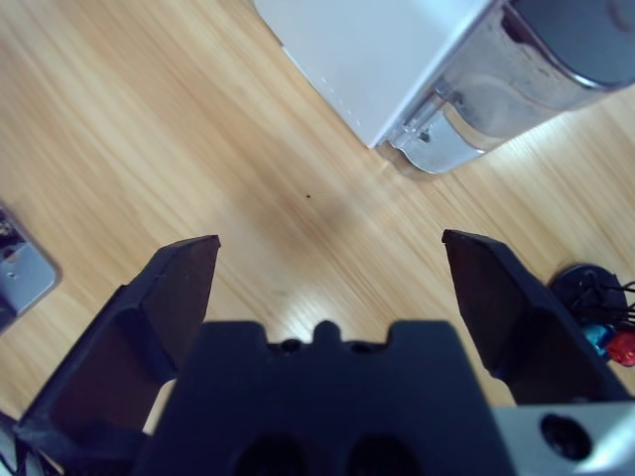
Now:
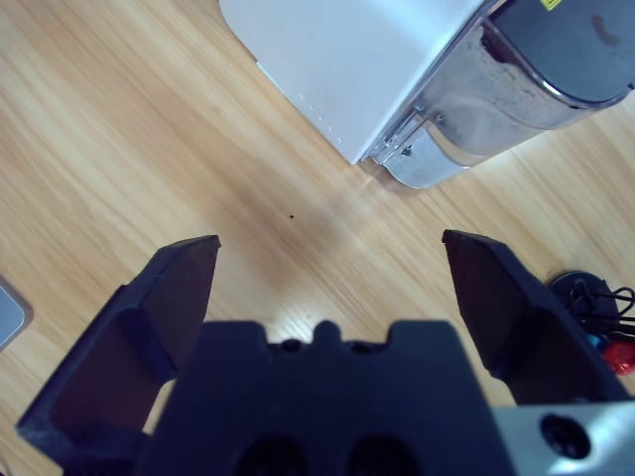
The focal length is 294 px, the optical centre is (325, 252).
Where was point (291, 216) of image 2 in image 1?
[308, 196]
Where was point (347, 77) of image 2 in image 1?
[370, 59]
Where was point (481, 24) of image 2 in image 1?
[502, 7]
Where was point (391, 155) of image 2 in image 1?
[408, 139]
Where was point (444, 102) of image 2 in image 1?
[464, 83]
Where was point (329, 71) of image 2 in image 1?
[353, 54]
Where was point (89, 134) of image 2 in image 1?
[122, 109]
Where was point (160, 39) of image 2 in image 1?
[190, 21]
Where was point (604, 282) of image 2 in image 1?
[615, 276]
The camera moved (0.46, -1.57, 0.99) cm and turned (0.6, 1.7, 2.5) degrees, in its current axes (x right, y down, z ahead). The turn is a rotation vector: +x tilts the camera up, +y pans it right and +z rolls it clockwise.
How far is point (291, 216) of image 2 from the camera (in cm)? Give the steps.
Match in image 1: (308, 196)
Lens distortion: small
With the camera's turn undone = (308, 196) rotated by (-0.6, -1.7, -2.5) degrees = (297, 200)
Parallax in y = 200 - 216 = -16 px
Pixels from centre = 200 - 252 = -52 px
Depth = (focal length * move down - pixels from centre * move ahead) / parallax = (294 * (-1.57) - (-52) * 0.99) / (-16) = (-461.58 - (-51.48)) / (-16) = -410.1 / (-16) = 25.6 cm
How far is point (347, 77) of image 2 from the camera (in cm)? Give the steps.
Match in image 1: (370, 59)
Lens distortion: small
With the camera's turn undone = (370, 59) rotated by (-0.6, -1.7, -2.5) degrees = (353, 63)
Parallax in y = 63 - 77 = -14 px
Pixels from centre = 63 - 252 = -189 px
Depth = (focal length * move down - pixels from centre * move ahead) / parallax = (294 * (-1.57) - (-189) * 0.99) / (-14) = (-461.58 - (-187.11)) / (-14) = -274.47 / (-14) = 19.6 cm
